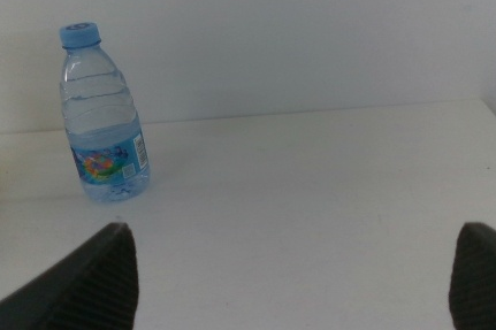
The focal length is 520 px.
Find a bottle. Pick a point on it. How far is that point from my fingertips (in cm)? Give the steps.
Where the fingertips would meet: at (291, 265), depth ≈ 11.9 cm
Bottle: at (99, 110), depth ≈ 47.3 cm
Ahead = object depth - fingertip depth = 47.3 - 11.9 = 35.4 cm
Right of the fingertips ≈ -15.2 cm
Down from the fingertips ≈ -4.5 cm
Total distance = √(ahead² + right² + down²) = √(35.4² + (-15.2)² + (-4.5)²) = 38.8 cm
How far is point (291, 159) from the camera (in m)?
0.551
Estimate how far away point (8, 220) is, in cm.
49.3
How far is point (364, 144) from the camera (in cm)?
57.0
